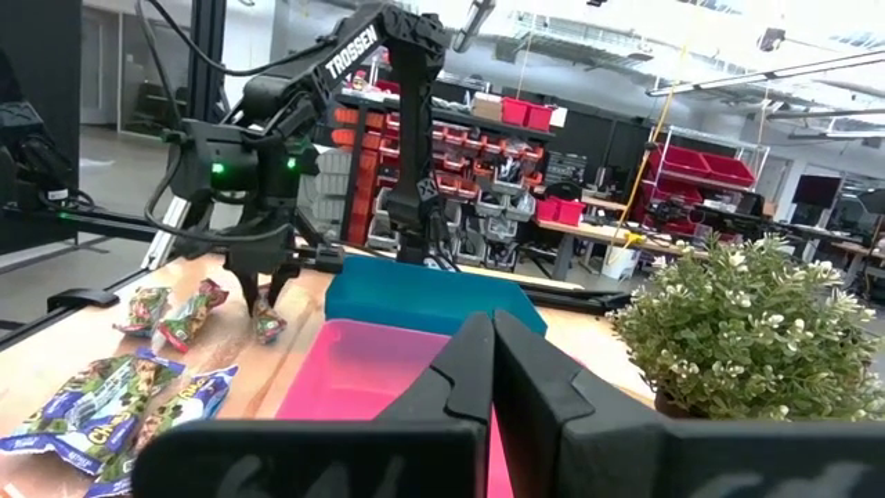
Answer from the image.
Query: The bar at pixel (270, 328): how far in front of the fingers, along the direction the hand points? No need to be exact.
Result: about 34 centimetres
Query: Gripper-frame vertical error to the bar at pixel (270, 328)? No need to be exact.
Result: down 20 centimetres
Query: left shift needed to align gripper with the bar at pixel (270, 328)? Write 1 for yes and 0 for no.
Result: 1
